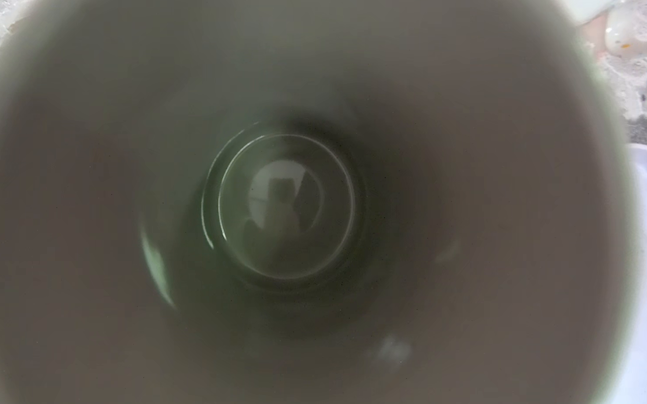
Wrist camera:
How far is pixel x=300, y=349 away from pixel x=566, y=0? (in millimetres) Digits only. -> 227
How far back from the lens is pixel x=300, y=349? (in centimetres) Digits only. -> 10.4
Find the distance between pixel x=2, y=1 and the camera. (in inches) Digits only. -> 8.1
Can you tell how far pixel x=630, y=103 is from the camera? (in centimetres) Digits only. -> 23.6
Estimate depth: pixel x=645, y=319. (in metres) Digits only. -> 0.226
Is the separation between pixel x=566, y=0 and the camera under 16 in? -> Yes.
